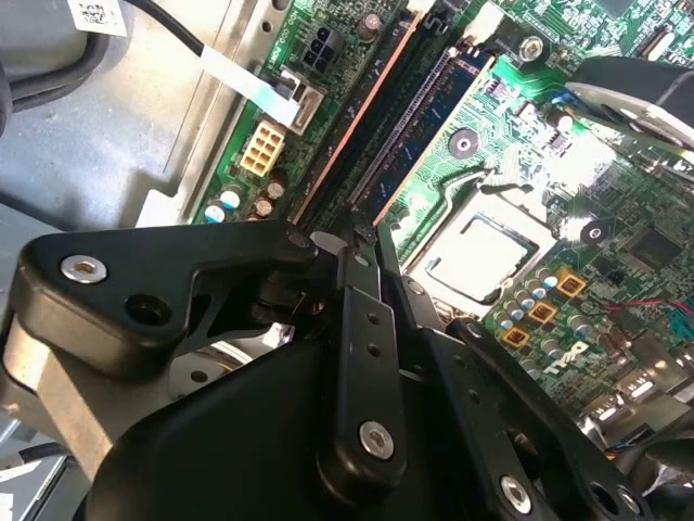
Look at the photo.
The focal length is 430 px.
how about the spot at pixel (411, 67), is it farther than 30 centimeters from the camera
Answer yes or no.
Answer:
No.
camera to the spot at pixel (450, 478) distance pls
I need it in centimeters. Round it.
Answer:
7 centimeters.
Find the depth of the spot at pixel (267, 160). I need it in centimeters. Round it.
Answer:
16 centimeters.
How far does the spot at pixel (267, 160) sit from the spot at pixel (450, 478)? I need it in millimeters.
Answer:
128 millimeters.
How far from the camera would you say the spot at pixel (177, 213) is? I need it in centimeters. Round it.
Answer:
19 centimeters.
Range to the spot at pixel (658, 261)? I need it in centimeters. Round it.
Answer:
20 centimeters.
